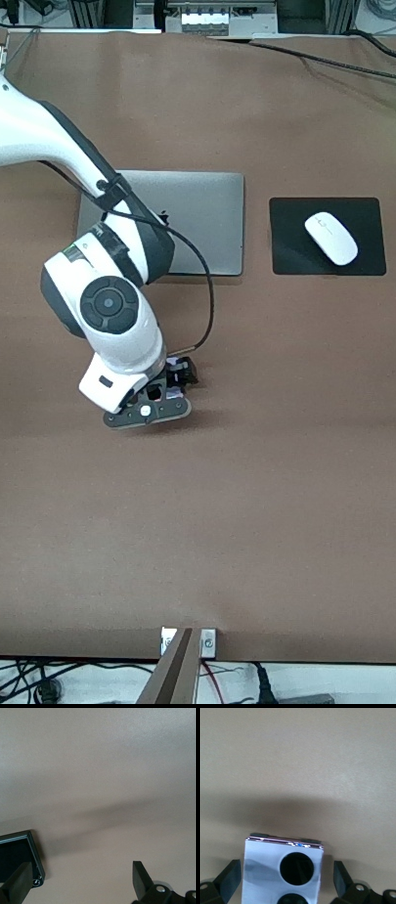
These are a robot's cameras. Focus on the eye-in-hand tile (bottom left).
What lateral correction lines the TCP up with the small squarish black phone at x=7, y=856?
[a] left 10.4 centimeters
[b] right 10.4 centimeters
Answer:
a
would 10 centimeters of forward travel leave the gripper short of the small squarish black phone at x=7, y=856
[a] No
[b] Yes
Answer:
a
